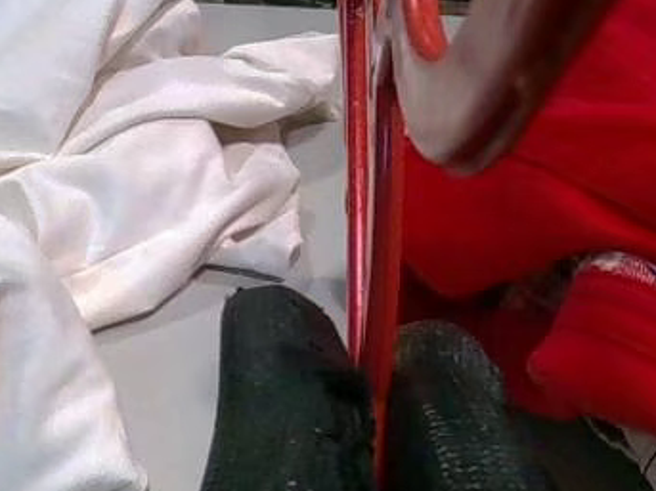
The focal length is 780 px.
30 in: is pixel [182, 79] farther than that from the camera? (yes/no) no
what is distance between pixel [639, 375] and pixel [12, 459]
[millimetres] The distance from pixel [639, 375] to pixel [12, 459] is 147 mm.
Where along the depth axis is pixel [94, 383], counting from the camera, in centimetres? Pixel [94, 383] has a depth from the camera of 20.2 cm.
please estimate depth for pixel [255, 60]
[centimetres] Looking through the camera, pixel [255, 60] is about 40.2 cm away.
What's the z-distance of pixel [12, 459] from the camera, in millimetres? The distance between the lens and pixel [12, 459] is 186 mm.
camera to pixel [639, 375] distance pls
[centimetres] The range from the camera to pixel [639, 375] is 16.0 cm.
